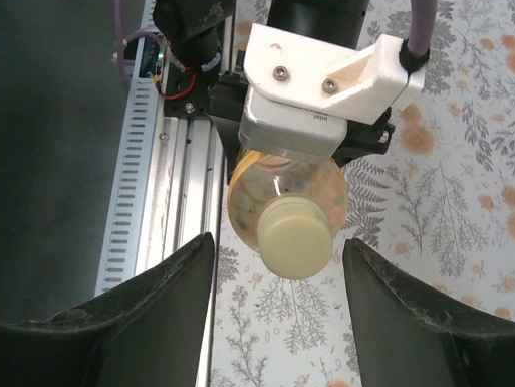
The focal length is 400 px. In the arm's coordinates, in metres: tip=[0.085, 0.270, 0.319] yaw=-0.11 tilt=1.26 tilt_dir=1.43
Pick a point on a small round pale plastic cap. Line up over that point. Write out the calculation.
Small round pale plastic cap: pixel (294, 233)
Spot straight below the gripper: (276, 249)
Offset right in the picture ≈ 0.007 m
Offset up in the picture ≈ 0.006 m
Picture right, in the arm's axes = (cos(yaw), sin(yaw)) = (cos(-0.11), sin(-0.11)) = (0.994, -0.110)
Picture up, in the arm's axes = (-sin(yaw), cos(yaw)) = (0.110, 0.994)
Move = offset right * picture right + offset up * picture up = 0.007 * (0.994, -0.110) + 0.006 * (0.110, 0.994) = (0.008, 0.005) m
Target = tip + move = (0.085, 0.270) + (0.008, 0.005) = (0.093, 0.275) m
Length of the move = sqrt(0.008^2 + 0.005^2) = 0.009 m
Lined up to begin with (within 0.02 m)? 0.009 < 0.02, so yes
